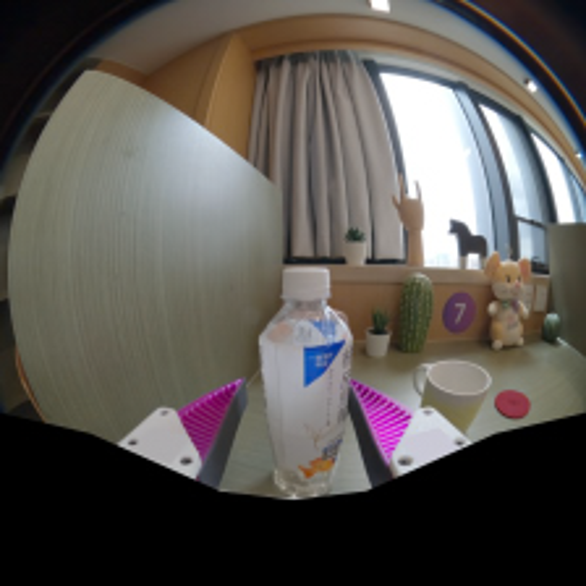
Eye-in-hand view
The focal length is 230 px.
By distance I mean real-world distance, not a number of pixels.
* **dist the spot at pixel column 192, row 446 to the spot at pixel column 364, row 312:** 55.2 centimetres.
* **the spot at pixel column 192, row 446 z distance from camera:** 6.8 centimetres.
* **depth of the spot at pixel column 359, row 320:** 57.9 centimetres.
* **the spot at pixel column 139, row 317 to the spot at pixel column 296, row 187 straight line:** 76.0 centimetres.
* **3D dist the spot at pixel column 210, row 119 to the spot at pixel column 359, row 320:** 86.2 centimetres.
